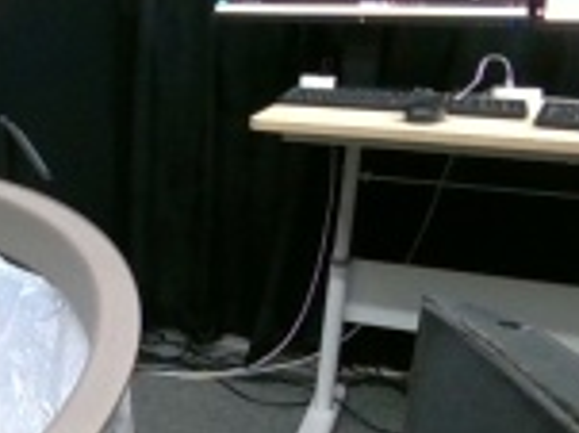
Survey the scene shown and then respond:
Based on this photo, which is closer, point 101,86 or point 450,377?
point 450,377

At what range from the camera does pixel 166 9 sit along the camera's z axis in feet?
6.765

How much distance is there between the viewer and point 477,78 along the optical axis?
1691mm

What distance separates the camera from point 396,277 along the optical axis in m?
1.852

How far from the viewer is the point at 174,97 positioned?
6.891 ft

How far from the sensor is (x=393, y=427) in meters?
1.912

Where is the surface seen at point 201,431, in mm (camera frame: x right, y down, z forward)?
(-193, 475, 1820)

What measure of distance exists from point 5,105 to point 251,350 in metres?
0.922

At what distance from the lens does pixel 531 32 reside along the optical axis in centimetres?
186.7

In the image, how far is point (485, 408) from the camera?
9.3cm

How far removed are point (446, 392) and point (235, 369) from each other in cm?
202.4

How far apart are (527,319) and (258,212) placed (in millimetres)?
657

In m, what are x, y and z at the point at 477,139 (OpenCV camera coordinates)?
(0.279, -0.115, 1.420)

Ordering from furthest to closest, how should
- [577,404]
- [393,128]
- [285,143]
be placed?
[285,143]
[393,128]
[577,404]

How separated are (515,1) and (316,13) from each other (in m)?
0.358

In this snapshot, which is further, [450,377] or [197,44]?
[197,44]

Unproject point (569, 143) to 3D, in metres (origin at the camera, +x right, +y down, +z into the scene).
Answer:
(0.404, -0.104, 1.397)

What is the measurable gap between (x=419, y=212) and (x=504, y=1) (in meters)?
0.465

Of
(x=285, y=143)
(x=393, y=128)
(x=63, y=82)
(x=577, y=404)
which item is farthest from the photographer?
(x=285, y=143)

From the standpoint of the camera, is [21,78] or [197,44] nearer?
[21,78]

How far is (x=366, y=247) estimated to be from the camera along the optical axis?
1979mm

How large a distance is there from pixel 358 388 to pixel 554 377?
2029mm

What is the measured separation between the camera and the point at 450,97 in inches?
64.40
